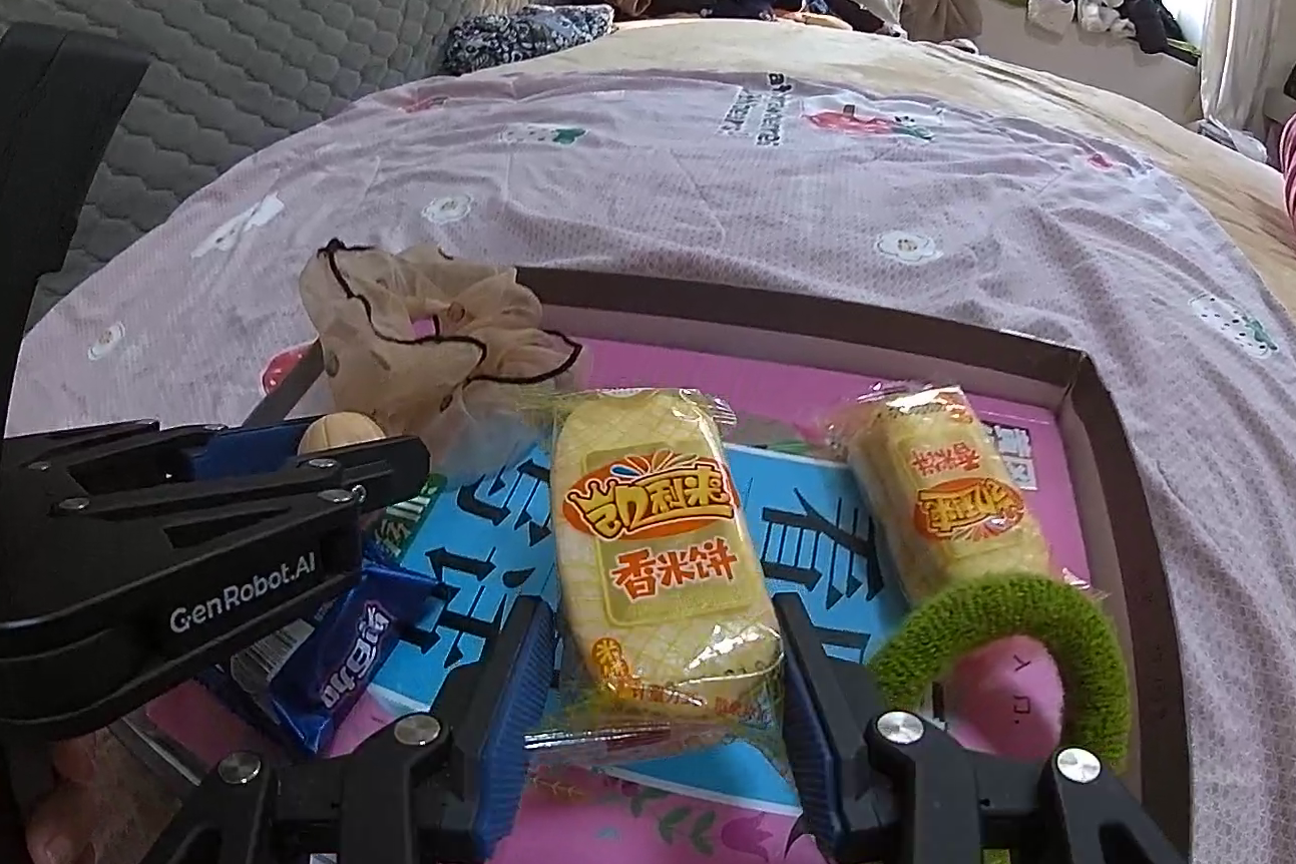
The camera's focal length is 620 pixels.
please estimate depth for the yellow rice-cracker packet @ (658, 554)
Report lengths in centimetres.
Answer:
Approx. 11 cm.
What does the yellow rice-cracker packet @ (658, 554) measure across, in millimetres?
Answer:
Approx. 37 mm.
